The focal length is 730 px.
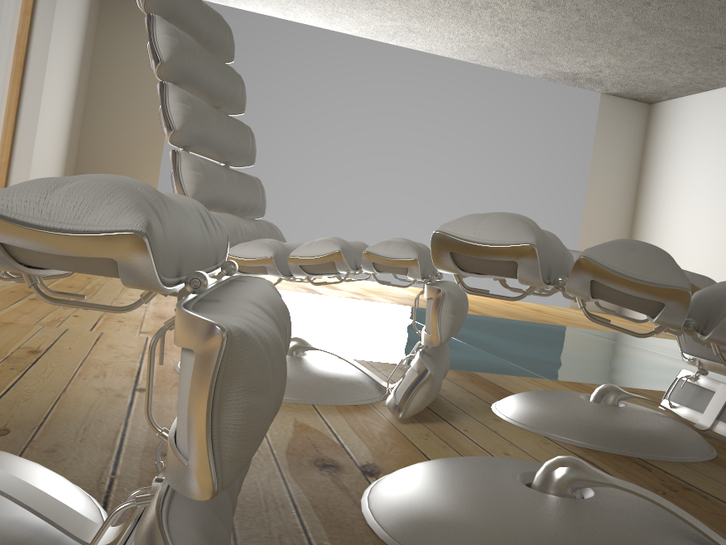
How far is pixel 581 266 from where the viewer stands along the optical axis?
2.60ft

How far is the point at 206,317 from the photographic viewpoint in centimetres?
53

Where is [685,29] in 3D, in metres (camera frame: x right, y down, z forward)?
(2.57, -1.94, 5.72)

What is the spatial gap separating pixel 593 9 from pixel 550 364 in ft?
12.2

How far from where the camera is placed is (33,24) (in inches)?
186

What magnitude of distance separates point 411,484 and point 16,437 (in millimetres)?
604

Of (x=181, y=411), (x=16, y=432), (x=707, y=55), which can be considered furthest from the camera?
(x=707, y=55)

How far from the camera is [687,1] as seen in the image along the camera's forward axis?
5.15 m

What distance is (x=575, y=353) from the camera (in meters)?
3.53

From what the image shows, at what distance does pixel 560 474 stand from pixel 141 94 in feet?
21.7

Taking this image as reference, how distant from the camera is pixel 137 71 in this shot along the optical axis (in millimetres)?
6869

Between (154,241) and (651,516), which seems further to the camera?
(651,516)

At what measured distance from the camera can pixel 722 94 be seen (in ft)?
23.5

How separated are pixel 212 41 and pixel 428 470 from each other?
1411 millimetres

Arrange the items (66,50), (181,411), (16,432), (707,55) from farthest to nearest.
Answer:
1. (707,55)
2. (66,50)
3. (16,432)
4. (181,411)

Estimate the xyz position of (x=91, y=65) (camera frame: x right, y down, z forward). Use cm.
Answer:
(-250, -191, 677)

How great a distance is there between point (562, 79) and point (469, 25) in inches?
71.4

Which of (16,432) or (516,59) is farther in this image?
(516,59)

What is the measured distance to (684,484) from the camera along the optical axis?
142cm

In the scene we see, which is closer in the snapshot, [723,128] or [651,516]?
[651,516]

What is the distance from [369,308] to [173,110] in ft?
9.07

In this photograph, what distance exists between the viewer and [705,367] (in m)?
2.01

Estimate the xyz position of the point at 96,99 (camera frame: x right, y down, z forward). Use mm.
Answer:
(-2464, -1598, 6803)
